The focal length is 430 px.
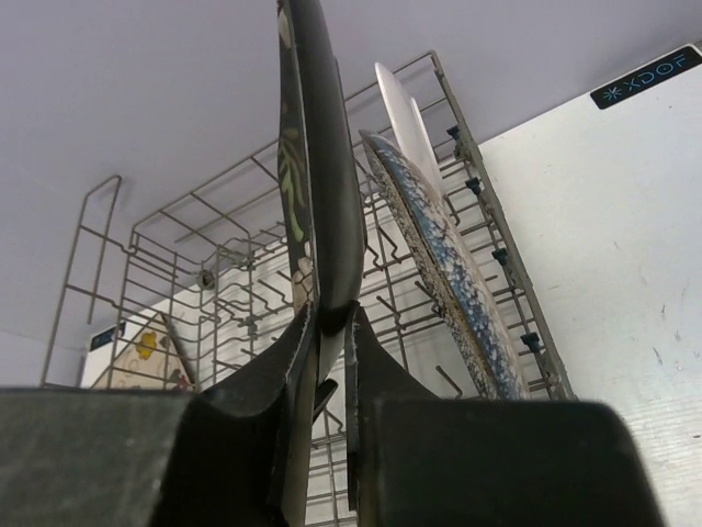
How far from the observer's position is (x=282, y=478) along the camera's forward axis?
74 millimetres

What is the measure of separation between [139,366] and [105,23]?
1.794ft

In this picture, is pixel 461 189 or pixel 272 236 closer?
pixel 461 189

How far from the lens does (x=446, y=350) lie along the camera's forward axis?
0.480 meters

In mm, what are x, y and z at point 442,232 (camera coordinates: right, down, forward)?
(45, -19, 213)

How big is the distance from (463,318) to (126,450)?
0.590 ft

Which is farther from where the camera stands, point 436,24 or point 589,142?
point 589,142

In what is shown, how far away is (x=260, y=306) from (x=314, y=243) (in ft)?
1.772

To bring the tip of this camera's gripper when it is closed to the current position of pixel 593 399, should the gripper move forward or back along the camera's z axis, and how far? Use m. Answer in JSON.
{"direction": "forward", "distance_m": 0.246}

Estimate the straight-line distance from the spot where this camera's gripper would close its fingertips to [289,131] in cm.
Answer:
6.7

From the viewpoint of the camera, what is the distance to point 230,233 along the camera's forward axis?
68.6 cm

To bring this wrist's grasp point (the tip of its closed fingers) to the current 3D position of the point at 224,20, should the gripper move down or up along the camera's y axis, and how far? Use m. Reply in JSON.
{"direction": "up", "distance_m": 0.263}

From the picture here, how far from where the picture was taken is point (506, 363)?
0.673 feet

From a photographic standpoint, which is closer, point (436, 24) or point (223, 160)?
point (436, 24)

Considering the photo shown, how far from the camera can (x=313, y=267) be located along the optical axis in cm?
14.0

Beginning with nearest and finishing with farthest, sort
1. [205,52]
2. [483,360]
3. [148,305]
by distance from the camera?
[483,360], [205,52], [148,305]

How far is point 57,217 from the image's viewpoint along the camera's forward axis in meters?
0.606

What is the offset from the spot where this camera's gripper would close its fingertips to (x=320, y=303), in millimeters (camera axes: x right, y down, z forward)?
(-3, -6, -12)

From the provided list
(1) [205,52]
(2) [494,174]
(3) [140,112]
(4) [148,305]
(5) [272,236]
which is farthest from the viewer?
(4) [148,305]

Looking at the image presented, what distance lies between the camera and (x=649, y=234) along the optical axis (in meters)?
0.430

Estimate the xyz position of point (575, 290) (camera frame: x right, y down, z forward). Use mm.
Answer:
(233, 21, 444)

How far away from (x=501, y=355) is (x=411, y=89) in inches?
15.65

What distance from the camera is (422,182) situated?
0.778ft

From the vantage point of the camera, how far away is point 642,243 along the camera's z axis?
0.430m

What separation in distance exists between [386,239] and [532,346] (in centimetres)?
27.4

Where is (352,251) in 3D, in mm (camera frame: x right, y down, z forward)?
(0, -6, 143)

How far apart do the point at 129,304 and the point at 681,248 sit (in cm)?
85.1
